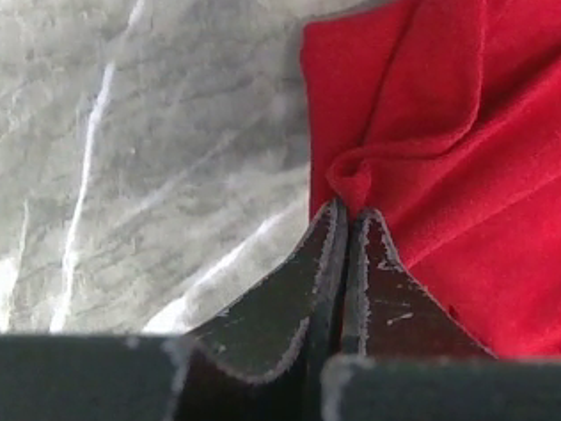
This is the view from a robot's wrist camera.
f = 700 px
From the viewpoint, point 480,309 is farther than point 135,91 by approximately 6.2 cm.
The direct distance between point 63,89 and point 226,180 works out to 4.5 cm.
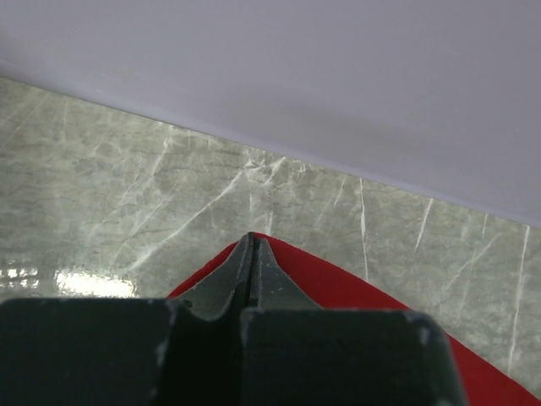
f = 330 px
From the viewpoint, point 444,186 is farther than point 18,51 by approximately 11.0 cm.
The direct distance between point 476,186 and point 444,186 works out to 3.0 cm.
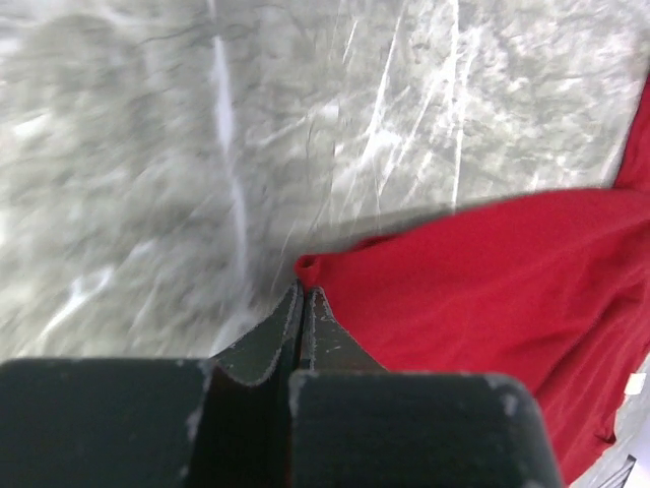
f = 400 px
From the viewpoint, point 474,177 is farther than point 316,234 by approximately 3.6 cm.
The direct distance between point 590,425 and point 316,234 works out to 45.8 cm.
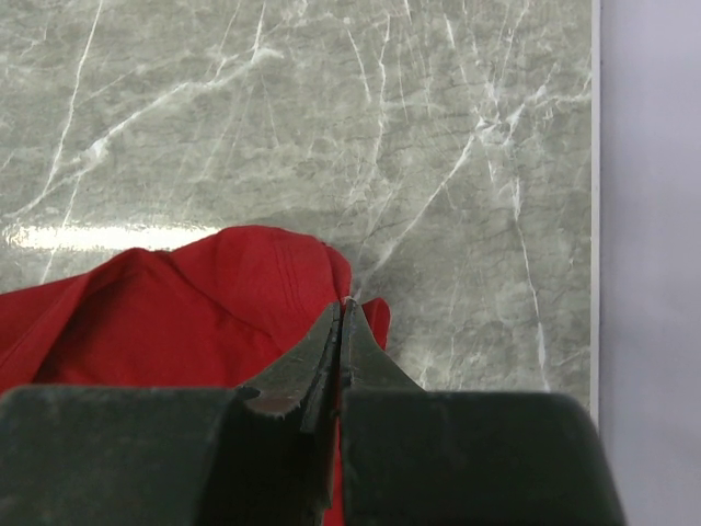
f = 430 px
The direct distance between point 191,336 and point 163,342 works out to 2.0 cm.
